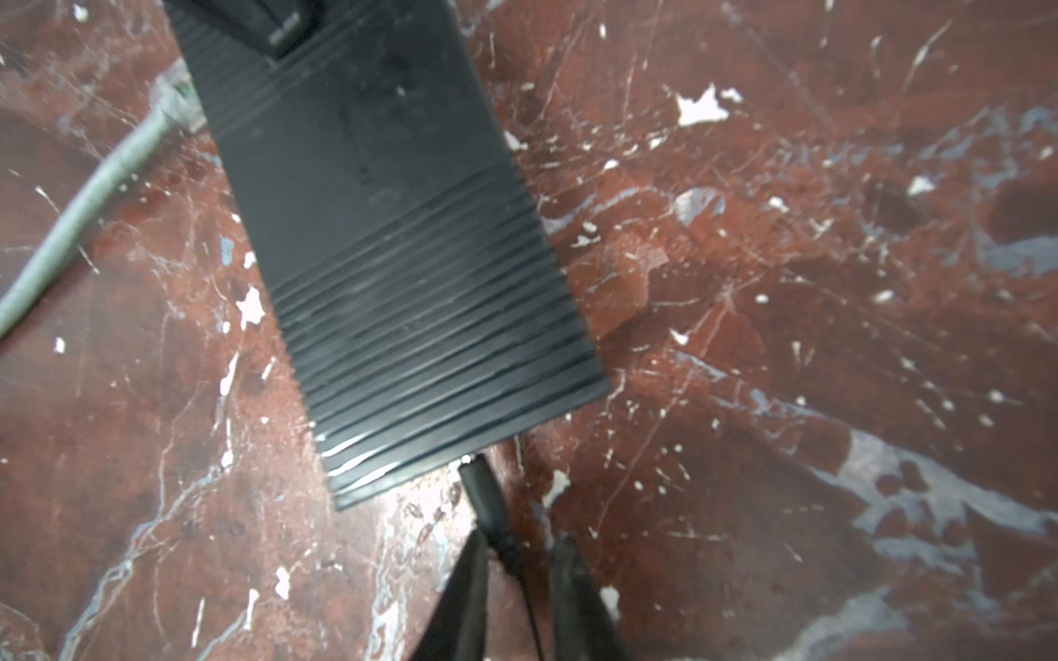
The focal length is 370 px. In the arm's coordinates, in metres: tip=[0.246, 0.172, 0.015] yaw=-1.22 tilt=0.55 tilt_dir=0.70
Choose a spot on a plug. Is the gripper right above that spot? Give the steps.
Plug: pixel (484, 492)
Spot straight below the gripper: (517, 533)
Error right in the picture ≈ -0.007 m
Error up in the picture ≈ 0.013 m
Picture right, in the arm's axes = (cos(yaw), sin(yaw)) = (cos(-1.22), sin(-1.22)) = (0.344, -0.939)
Picture up, in the arm's axes = (-sin(yaw), cos(yaw)) = (0.939, 0.344)
Move = error right × picture right + error up × picture up = -0.007 × (0.344, -0.939) + 0.013 × (0.939, 0.344) = (0.010, 0.011) m
Target = tip + move = (0.246, 0.172) + (0.010, 0.011) = (0.256, 0.183) m
Distance to move = √(0.010² + 0.011²) = 0.015 m
Lined up (within 0.02 m)? 0.015 < 0.02, so yes
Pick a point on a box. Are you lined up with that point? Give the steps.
Box: pixel (386, 243)
Spot straight below the gripper: (517, 533)
Error right in the picture ≈ -0.025 m
Error up in the picture ≈ 0.069 m
Picture right, in the arm's axes = (cos(yaw), sin(yaw)) = (cos(-1.22), sin(-1.22)) = (0.344, -0.939)
Picture up, in the arm's axes = (-sin(yaw), cos(yaw)) = (0.939, 0.344)
Move = error right × picture right + error up × picture up = -0.025 × (0.344, -0.939) + 0.069 × (0.939, 0.344) = (0.056, 0.047) m
Target = tip + move = (0.246, 0.172) + (0.056, 0.047) = (0.302, 0.219) m
Distance to move = √(0.056² + 0.047²) = 0.073 m
Lined up (within 0.02 m)? 0.073 ≥ 0.02, so no
